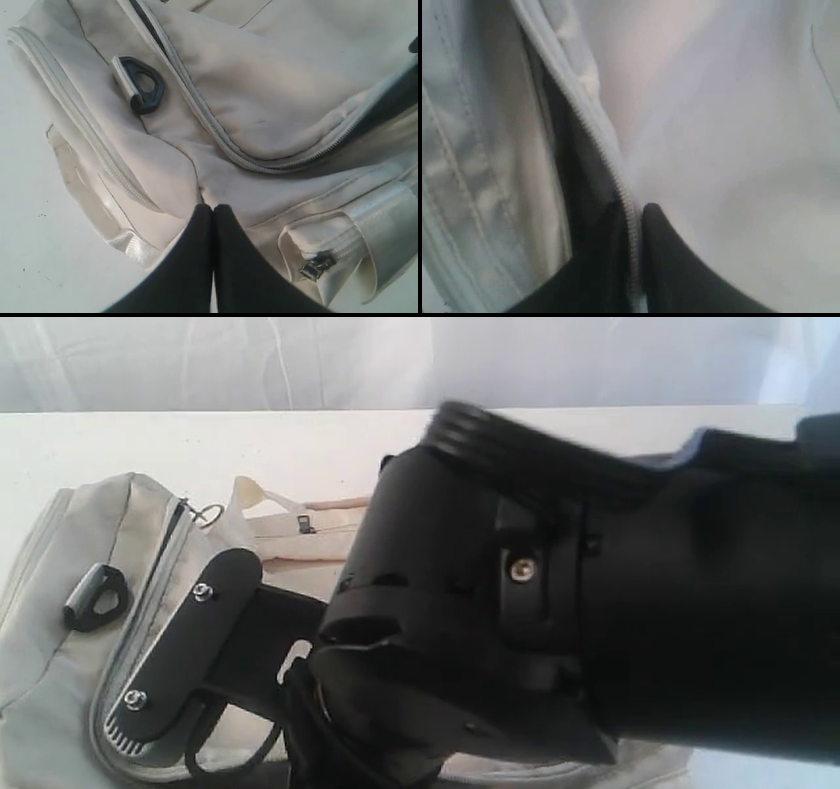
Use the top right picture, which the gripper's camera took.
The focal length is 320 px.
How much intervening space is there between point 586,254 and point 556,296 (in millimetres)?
19

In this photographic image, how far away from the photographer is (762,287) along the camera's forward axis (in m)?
0.187

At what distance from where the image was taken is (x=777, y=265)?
19.0cm

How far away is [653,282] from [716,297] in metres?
0.022

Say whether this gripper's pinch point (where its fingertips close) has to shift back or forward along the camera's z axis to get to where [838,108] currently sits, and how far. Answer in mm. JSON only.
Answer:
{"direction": "forward", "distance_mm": 78}

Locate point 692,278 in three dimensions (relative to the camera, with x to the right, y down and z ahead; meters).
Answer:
(0.014, 0.030, 0.071)

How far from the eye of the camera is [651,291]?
87mm

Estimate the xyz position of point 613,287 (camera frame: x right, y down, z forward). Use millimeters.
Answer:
(-4, 32, 71)

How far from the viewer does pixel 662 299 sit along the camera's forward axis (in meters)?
0.064

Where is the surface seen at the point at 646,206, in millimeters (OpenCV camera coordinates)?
(6, 22, 112)

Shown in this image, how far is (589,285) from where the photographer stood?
0.068 meters

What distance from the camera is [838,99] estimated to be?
0.198 m

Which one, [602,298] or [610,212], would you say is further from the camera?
[610,212]

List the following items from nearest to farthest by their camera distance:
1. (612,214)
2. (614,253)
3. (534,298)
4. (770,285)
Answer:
(534,298) → (614,253) → (612,214) → (770,285)

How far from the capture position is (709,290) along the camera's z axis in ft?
0.218

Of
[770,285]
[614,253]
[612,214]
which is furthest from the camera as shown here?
[770,285]

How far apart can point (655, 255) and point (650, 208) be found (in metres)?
0.029

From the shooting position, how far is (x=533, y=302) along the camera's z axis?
0.061 meters

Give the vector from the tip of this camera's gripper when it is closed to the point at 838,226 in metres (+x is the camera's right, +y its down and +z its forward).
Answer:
(0.127, 0.018, 0.080)

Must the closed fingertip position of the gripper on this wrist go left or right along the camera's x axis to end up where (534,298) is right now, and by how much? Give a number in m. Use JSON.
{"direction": "left", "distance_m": 0.020}

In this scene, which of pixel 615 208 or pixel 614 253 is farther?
pixel 615 208

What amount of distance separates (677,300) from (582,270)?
0.077 ft

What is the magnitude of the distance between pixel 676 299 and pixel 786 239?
0.509 ft

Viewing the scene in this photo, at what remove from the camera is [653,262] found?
84 millimetres

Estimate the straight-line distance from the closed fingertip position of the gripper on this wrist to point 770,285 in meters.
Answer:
0.116

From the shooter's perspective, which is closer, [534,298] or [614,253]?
[534,298]
